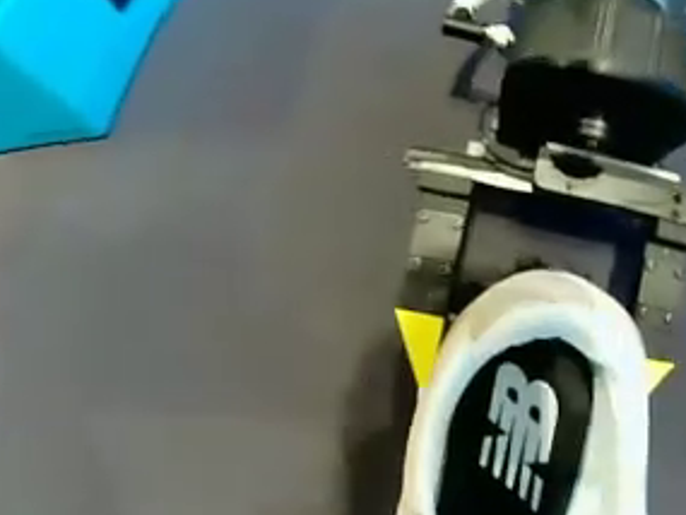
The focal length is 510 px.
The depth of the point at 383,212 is 27.5 cm.
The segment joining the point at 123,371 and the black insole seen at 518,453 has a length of 23.1 cm.
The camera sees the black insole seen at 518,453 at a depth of 19.0 cm.
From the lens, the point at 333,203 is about 28.3 cm away.
